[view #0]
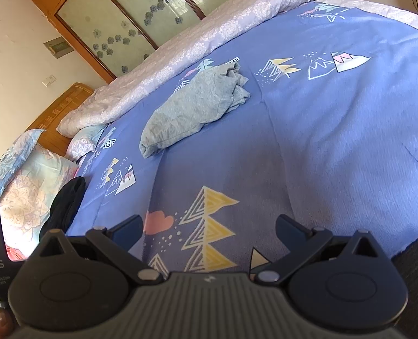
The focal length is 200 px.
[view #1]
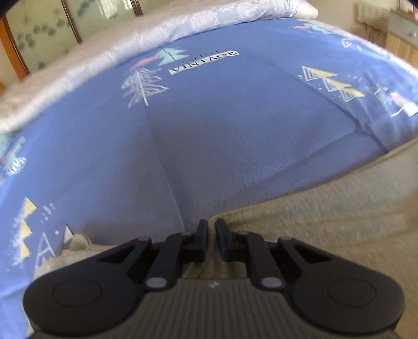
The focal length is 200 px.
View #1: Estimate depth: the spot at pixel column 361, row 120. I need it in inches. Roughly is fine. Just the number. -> 8
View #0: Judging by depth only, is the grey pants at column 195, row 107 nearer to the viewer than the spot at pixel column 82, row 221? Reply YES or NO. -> YES
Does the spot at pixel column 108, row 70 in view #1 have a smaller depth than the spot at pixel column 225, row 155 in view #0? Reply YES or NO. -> NO
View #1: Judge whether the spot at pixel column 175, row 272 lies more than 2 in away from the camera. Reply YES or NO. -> YES
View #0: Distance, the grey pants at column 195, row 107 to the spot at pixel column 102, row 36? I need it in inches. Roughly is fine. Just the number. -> 87
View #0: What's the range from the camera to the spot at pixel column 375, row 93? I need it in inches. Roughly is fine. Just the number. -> 8
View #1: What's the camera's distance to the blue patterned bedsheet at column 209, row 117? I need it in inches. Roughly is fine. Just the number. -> 10
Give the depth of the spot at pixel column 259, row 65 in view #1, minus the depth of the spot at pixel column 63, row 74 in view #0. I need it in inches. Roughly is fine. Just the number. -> -46
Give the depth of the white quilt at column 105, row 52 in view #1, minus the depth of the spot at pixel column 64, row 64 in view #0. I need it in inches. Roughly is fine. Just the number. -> -41
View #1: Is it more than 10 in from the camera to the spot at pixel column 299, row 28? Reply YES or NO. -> YES
